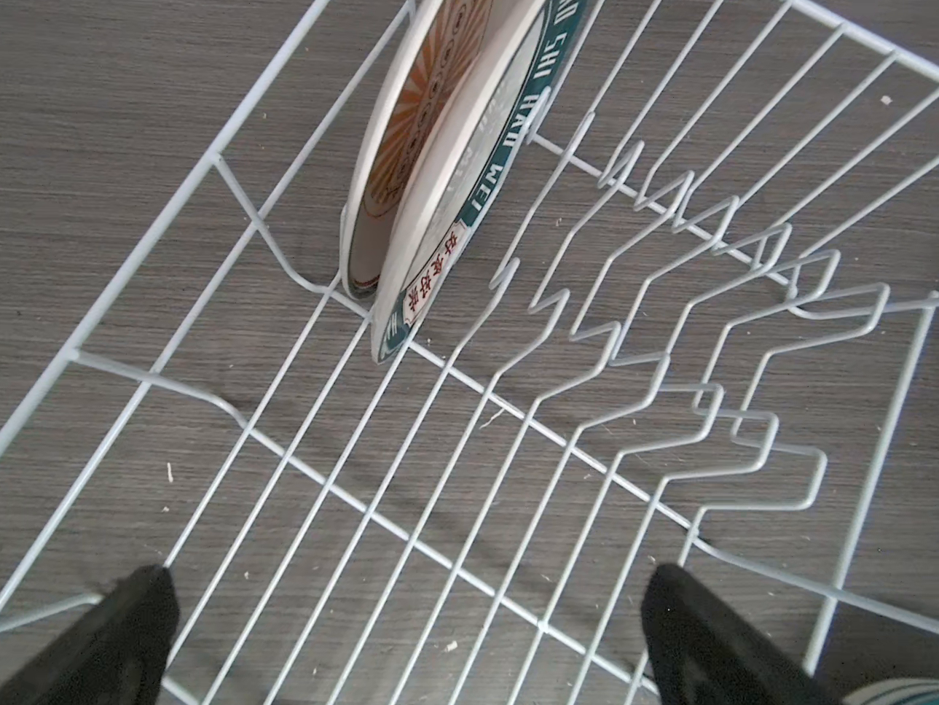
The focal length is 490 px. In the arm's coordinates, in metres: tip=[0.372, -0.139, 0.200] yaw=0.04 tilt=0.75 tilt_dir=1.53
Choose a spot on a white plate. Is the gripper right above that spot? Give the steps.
White plate: pixel (436, 49)
Spot straight below the gripper: (376, 514)
Gap right in the picture ≈ 0.014 m
Gap up in the picture ≈ 0.141 m
Picture right, in the arm's axes = (cos(yaw), sin(yaw)) = (cos(0.04), sin(0.04)) = (0.999, 0.040)
Picture up, in the arm's axes = (-sin(yaw), cos(yaw)) = (-0.040, 0.999)
Move = gap right · picture right + gap up · picture up = 0.014 · (0.999, 0.040) + 0.141 · (-0.040, 0.999) = (0.008, 0.141) m
New position = tip + move = (0.372, -0.139) + (0.008, 0.141) = (0.380, 0.002) m
Distance to move = √(0.008² + 0.141²) = 0.141 m
Lined up (within 0.02 m)? 0.141 ≥ 0.02, so no
